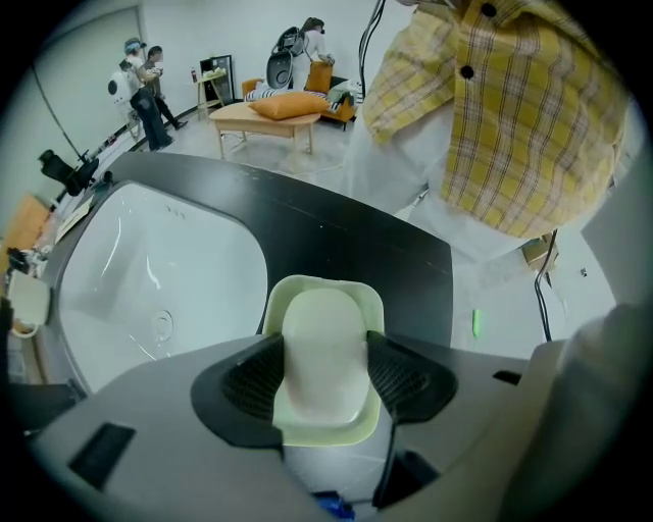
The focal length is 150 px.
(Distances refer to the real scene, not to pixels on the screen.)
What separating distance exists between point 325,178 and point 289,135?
1.813 feet

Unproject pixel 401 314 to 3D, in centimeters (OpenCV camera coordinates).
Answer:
(8.0, 5.7, 14.6)

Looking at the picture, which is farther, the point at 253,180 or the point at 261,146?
the point at 261,146

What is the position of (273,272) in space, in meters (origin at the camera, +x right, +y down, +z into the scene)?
(-0.051, 0.013, 0.152)

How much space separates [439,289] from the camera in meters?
0.160

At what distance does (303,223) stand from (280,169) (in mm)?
1627

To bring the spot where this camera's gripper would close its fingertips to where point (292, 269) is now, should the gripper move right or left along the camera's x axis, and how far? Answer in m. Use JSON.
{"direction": "left", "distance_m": 0.040}

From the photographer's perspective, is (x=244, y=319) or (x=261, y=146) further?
(x=261, y=146)

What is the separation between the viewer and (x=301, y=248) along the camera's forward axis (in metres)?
0.163

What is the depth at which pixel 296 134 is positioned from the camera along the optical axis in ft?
3.523

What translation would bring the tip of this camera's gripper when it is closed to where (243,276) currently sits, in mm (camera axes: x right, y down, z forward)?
(-92, -36, 40)

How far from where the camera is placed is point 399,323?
0.469ft

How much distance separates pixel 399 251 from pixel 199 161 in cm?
34.4

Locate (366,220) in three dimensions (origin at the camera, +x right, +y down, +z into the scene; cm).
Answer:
(5.2, -4.8, 18.5)

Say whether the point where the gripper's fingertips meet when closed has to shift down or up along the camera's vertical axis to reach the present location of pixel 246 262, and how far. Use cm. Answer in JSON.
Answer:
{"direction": "up", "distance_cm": 5.0}

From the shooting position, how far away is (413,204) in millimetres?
270

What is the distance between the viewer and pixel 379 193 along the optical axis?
0.287 meters

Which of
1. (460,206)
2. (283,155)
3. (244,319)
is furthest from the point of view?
(283,155)

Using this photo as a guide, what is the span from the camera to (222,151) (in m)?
1.463

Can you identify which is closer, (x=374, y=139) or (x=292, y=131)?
(x=374, y=139)

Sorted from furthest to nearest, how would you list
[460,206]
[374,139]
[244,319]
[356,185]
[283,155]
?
1. [283,155]
2. [356,185]
3. [374,139]
4. [460,206]
5. [244,319]

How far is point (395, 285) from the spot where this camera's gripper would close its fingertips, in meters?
0.086

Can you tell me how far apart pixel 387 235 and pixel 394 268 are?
0.142ft

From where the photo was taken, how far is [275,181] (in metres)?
0.193

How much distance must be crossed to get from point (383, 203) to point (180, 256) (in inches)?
13.90

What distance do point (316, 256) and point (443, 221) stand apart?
0.718 feet

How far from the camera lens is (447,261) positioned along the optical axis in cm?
17.5
